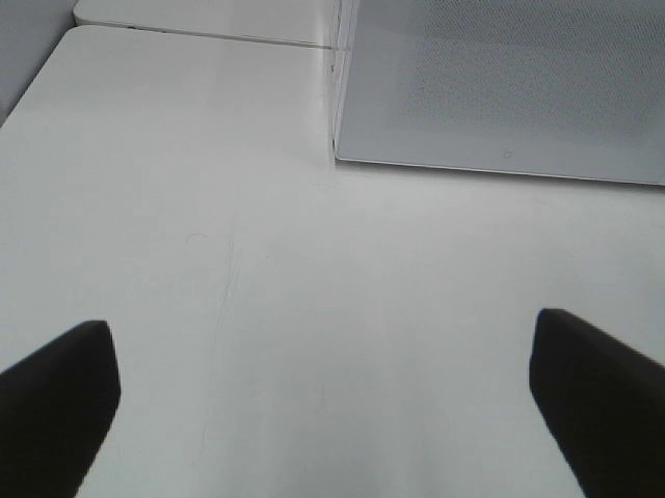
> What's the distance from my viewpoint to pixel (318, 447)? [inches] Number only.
13.9
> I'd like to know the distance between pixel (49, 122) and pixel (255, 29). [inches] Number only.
12.2
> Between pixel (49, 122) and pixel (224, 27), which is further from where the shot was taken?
pixel (224, 27)
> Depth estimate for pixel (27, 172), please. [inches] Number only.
19.5
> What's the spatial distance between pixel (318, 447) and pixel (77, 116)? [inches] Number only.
16.9
